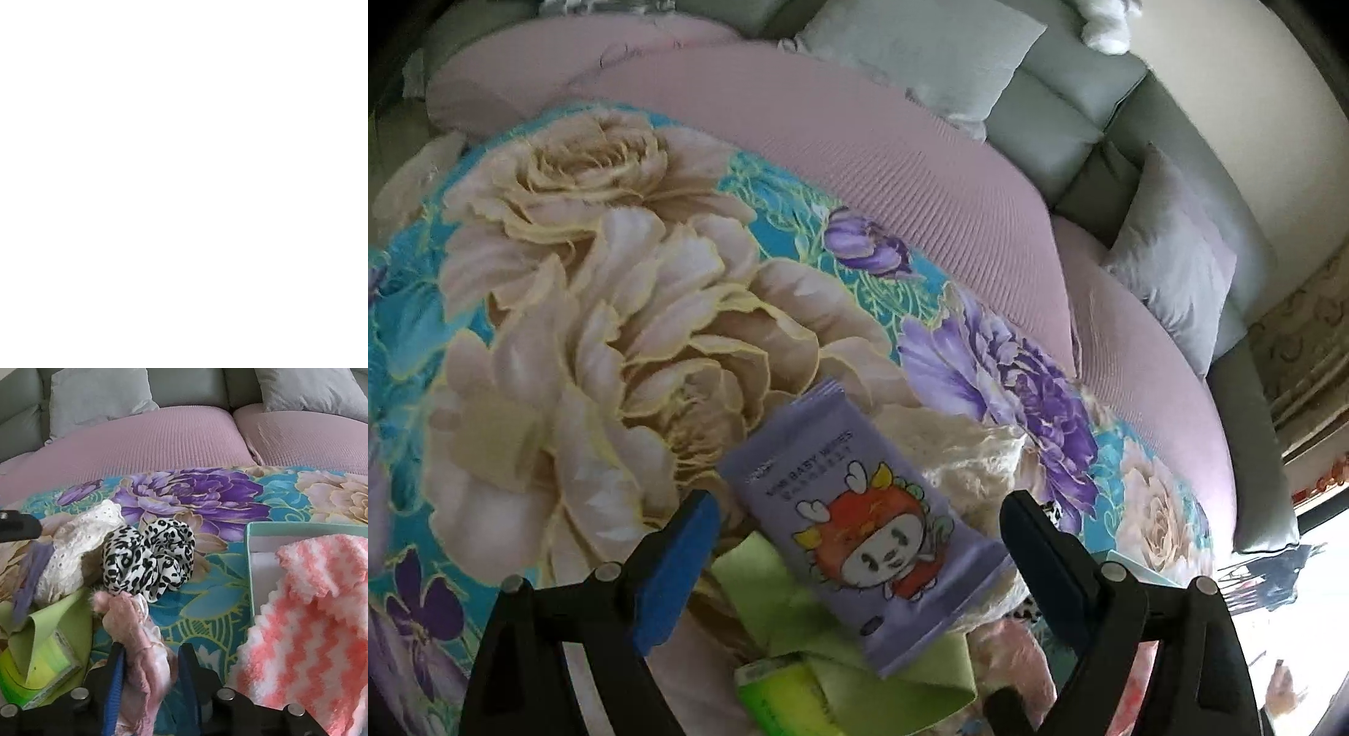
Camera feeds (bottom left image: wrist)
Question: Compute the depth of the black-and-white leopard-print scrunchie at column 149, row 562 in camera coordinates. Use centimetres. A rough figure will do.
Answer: Its depth is about 15cm.

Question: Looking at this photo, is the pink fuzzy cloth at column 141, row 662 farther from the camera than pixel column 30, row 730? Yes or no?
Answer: yes

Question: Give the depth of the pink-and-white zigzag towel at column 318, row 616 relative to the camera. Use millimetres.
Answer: Depth: 109mm.

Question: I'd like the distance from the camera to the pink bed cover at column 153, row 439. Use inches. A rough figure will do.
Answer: That's 18in.

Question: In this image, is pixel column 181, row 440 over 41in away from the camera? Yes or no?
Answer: no

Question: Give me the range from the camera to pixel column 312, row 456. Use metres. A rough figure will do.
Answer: Roughly 0.35m.

